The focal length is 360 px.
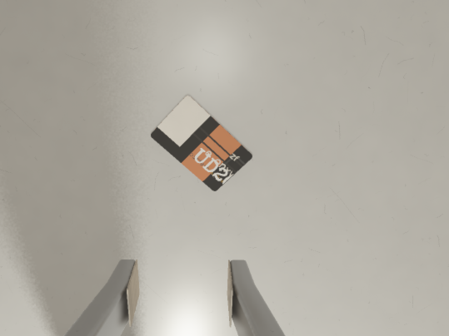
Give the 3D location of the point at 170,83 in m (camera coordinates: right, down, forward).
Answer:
(-0.048, -0.076, 0.318)

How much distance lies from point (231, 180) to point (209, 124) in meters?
0.062

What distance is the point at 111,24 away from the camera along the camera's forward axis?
0.299 meters

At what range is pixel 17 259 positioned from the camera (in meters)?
0.389

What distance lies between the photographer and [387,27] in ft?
1.002

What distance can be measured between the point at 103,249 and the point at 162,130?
0.154m

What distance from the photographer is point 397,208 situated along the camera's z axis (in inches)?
14.66

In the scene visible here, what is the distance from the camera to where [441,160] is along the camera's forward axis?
1.157 feet

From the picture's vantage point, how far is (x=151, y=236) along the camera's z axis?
0.380 m

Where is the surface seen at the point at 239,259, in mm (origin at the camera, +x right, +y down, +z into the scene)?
(16, 100, 393)

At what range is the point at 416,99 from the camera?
329mm

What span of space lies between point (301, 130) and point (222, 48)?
0.105 m

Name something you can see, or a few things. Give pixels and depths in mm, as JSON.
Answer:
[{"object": "card", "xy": [200, 144], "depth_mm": 340}]

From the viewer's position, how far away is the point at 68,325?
0.427 m

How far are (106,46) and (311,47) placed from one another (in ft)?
0.578
